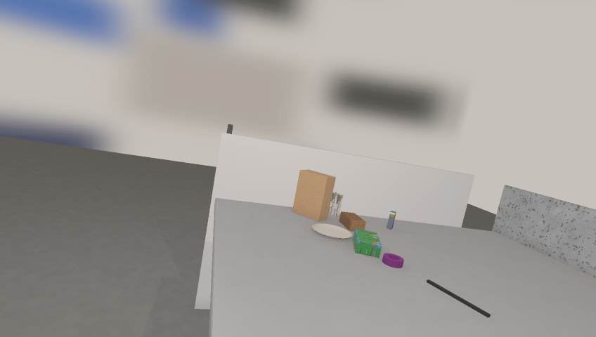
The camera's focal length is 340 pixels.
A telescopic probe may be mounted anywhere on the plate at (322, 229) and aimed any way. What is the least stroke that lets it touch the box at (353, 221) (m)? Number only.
0.029
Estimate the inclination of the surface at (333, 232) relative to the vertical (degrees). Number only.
90
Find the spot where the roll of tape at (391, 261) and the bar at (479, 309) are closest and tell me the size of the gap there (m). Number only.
0.081
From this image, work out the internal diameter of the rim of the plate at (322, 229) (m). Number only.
0.129
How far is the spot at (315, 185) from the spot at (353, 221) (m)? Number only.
0.188
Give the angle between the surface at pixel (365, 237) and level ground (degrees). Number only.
0
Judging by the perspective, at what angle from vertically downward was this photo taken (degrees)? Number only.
82
